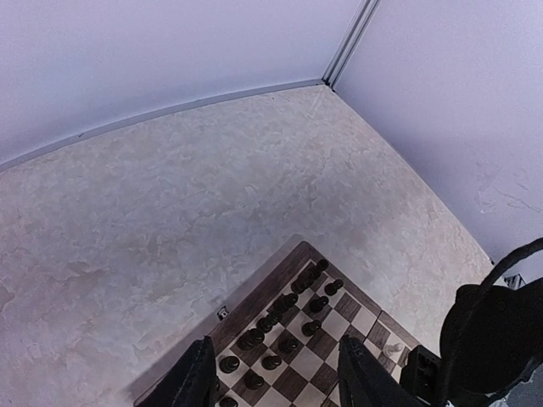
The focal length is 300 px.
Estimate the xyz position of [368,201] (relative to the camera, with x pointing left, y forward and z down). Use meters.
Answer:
(-0.172, 0.520, -0.005)

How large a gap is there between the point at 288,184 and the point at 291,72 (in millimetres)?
355

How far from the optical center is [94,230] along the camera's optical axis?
12.95 inches

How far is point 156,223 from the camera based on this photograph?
0.36m

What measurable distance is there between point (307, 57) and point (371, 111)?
224 mm

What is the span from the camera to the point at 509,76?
17.46 inches

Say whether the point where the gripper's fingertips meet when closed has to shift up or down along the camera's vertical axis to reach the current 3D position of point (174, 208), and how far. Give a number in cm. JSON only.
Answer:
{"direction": "up", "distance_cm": 4.6}

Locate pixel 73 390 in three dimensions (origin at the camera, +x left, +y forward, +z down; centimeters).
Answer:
(20.5, 21.8, 19.1)

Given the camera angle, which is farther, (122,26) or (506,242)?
(506,242)

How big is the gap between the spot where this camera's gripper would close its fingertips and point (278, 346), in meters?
0.23

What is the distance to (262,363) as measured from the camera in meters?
0.28

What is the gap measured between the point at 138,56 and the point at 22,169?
0.25 m

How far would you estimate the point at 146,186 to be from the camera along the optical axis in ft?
1.28

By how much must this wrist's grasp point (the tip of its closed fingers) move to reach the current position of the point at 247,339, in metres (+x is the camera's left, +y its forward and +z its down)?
(0.025, 0.172, 0.079)

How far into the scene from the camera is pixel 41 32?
10.09 inches

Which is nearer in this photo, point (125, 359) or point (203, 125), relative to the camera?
point (125, 359)

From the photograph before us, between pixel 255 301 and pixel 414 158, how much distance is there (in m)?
0.58

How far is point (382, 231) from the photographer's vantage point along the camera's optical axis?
48.9cm

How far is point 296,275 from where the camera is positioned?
35.8 cm

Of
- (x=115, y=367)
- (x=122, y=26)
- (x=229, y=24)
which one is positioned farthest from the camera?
(x=229, y=24)

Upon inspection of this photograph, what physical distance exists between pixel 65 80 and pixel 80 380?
392 mm

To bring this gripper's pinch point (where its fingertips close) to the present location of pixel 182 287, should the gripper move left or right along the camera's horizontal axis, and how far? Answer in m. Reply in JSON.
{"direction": "left", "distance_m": 0.105}

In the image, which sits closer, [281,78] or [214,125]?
[214,125]

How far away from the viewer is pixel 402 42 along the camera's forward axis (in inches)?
23.63

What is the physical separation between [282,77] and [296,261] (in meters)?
0.49

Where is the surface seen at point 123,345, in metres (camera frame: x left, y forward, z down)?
(0.159, 0.268, 0.150)

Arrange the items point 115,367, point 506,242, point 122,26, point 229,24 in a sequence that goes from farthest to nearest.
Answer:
1. point 506,242
2. point 229,24
3. point 122,26
4. point 115,367
